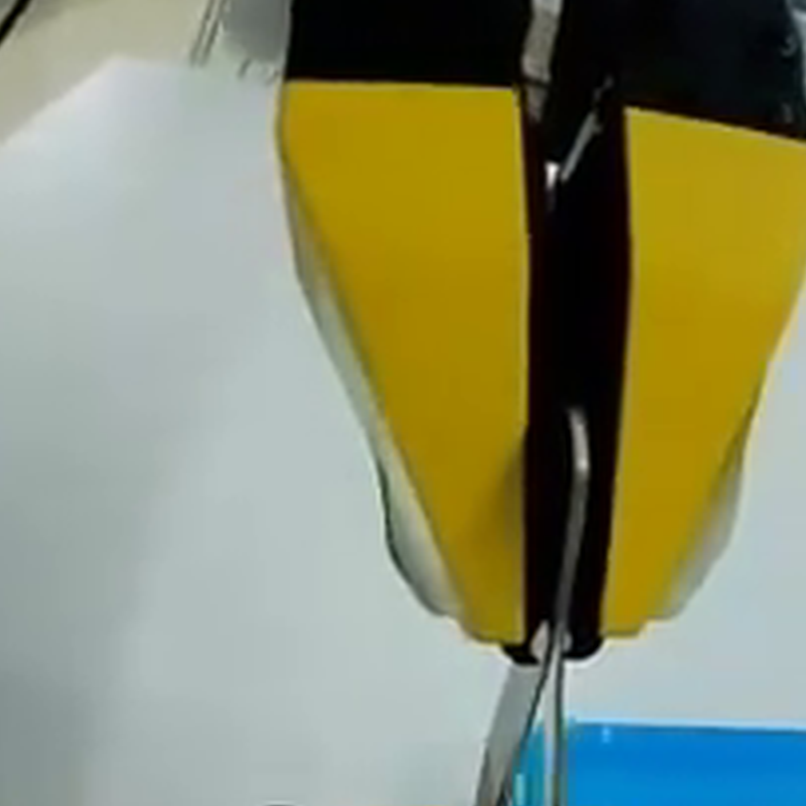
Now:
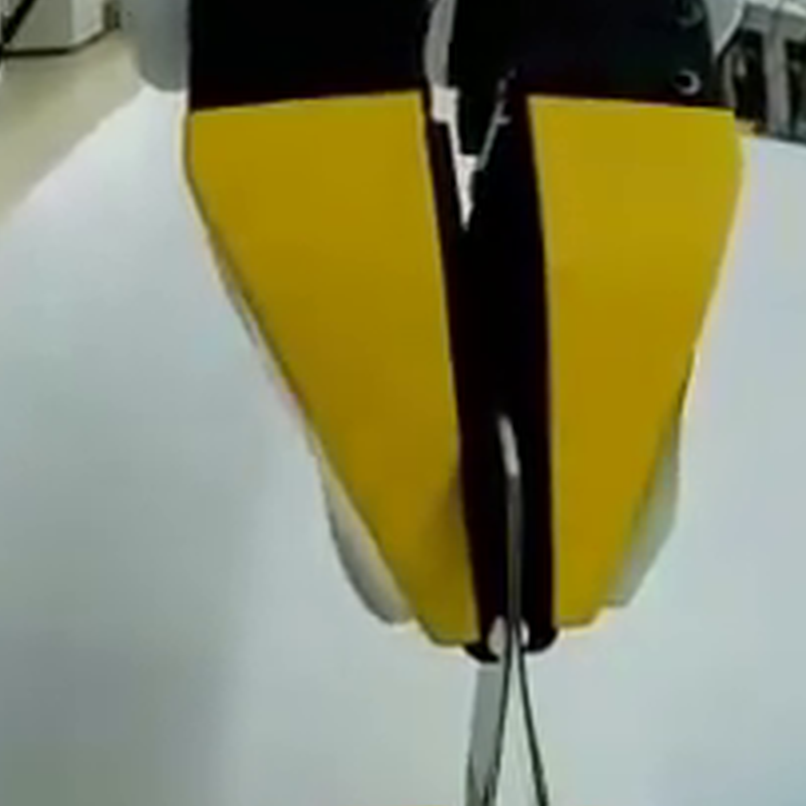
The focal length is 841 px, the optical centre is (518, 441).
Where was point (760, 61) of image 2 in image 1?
hidden
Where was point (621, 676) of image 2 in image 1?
[387, 658]
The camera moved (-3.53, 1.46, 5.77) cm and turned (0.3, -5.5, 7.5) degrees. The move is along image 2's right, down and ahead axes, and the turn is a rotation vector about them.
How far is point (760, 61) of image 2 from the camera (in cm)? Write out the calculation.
In image 1: hidden, so can't triangulate
Estimated depth ≈ 199.9 cm
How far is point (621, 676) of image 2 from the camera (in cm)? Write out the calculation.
In image 1: (387, 658)
Lens distortion: too large to triangulate
Estimated depth ≈ 21.9 cm
